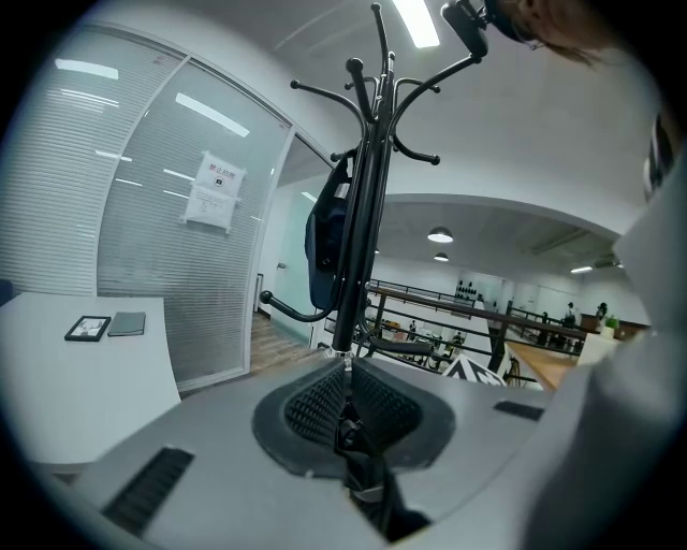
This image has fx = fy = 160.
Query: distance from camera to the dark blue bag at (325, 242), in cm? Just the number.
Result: 27
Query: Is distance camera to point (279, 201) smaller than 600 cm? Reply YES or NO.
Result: YES
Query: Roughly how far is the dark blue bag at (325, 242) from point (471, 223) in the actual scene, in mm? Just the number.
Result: 3407
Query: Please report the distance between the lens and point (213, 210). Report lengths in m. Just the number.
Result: 0.86
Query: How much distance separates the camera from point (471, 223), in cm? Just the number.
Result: 249
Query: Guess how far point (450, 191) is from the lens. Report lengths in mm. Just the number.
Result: 1411
